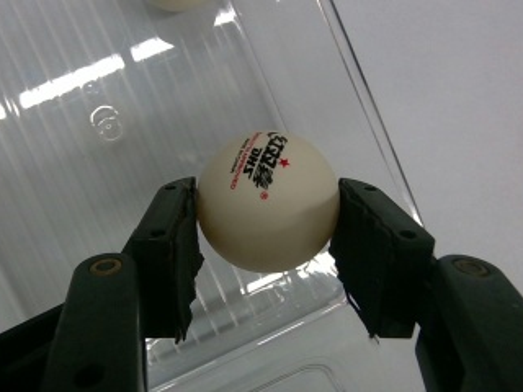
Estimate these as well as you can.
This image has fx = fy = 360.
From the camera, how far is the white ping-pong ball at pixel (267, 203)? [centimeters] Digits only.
8.7

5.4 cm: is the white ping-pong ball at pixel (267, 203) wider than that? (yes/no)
No.

